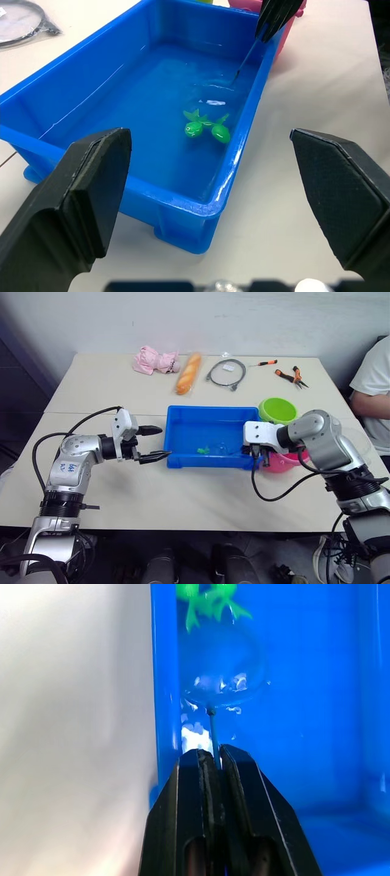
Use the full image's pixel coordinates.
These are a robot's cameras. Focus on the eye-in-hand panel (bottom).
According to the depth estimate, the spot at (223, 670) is 0.15 m from the camera.
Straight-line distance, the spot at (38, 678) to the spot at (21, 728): 0.03 m.
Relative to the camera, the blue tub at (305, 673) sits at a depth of 0.18 m.
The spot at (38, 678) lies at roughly 0.16 m from the camera.
